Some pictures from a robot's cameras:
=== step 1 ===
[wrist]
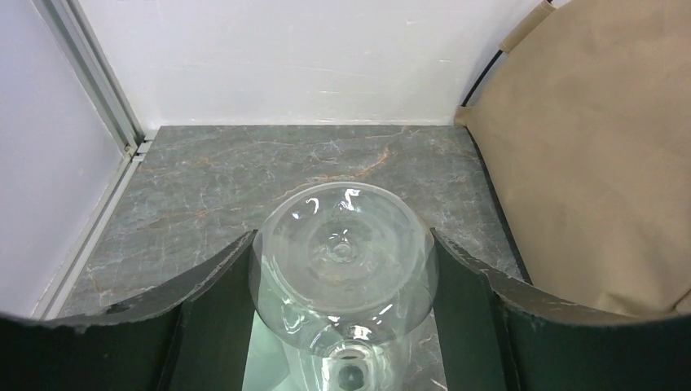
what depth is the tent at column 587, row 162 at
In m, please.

0.309m.

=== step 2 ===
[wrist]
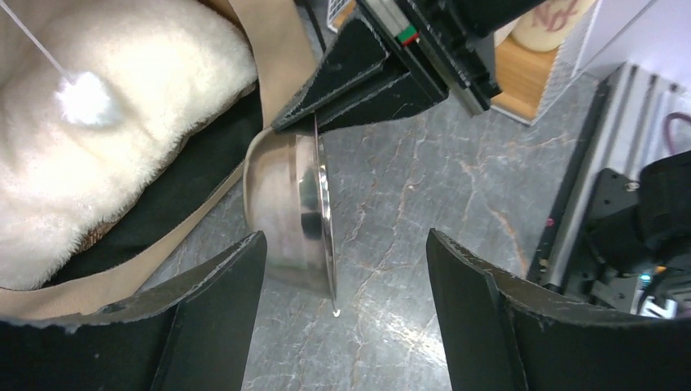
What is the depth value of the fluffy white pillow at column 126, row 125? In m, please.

0.289m.

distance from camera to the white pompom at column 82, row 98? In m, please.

0.244m.

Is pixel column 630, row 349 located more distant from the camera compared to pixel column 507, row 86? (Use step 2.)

No.

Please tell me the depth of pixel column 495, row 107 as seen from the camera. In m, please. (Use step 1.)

0.462m.

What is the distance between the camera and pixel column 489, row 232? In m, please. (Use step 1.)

0.417m.

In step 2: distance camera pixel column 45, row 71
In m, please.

0.280m.

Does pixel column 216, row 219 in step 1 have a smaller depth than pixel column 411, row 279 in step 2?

No.

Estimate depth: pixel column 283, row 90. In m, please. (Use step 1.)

0.515m.

